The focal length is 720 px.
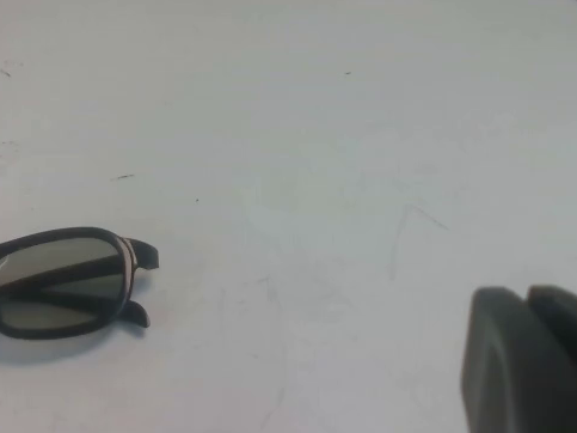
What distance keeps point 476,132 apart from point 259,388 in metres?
0.191

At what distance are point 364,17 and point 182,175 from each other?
19.2cm

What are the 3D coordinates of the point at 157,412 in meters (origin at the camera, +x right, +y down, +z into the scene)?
(-0.051, 0.076, 0.281)

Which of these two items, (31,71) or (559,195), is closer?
(559,195)

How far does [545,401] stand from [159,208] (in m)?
0.311

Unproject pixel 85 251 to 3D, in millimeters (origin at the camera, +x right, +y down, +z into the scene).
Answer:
(-90, 16, 319)

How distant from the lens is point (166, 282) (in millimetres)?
331

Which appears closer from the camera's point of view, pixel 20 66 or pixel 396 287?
pixel 396 287

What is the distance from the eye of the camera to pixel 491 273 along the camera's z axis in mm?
319

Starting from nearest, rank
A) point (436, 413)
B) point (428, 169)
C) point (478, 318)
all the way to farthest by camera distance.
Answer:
point (478, 318)
point (436, 413)
point (428, 169)

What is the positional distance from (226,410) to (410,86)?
0.769ft

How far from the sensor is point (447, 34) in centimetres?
47.0

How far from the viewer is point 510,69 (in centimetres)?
43.4

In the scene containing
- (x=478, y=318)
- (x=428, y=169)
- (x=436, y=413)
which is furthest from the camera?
(x=428, y=169)

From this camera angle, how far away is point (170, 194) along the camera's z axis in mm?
377

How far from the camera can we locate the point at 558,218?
0.341 m

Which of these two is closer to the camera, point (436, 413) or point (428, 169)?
point (436, 413)

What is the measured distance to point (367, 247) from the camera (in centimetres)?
33.7

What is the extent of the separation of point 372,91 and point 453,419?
0.219 meters

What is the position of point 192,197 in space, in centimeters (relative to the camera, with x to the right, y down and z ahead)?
(-5.0, -1.0, 37.4)

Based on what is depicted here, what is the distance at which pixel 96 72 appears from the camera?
47.8 centimetres

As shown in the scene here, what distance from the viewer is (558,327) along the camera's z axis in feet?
0.321

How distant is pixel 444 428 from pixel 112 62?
33.3cm
